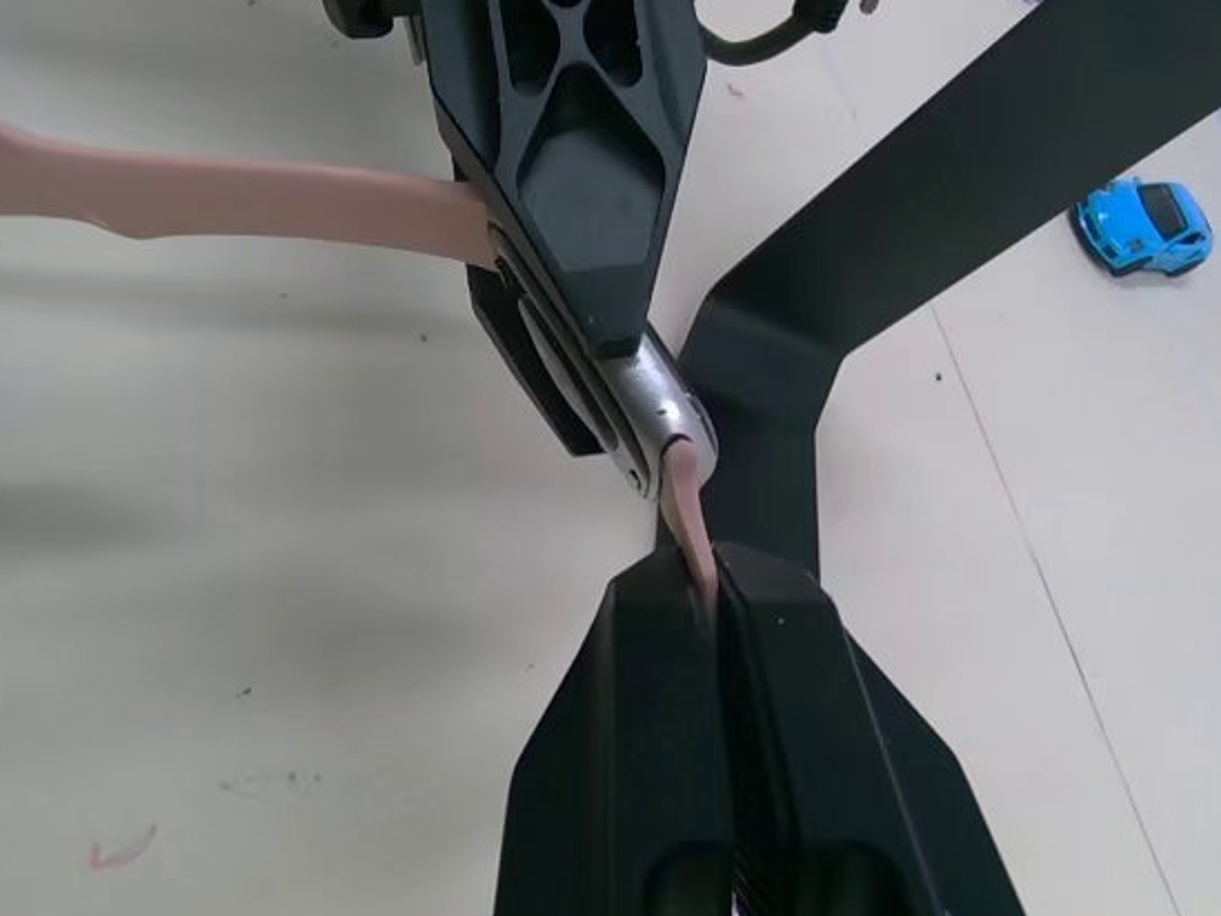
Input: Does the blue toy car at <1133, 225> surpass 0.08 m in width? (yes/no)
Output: No.
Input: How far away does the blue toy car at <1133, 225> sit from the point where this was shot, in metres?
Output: Maybe 0.418 m.
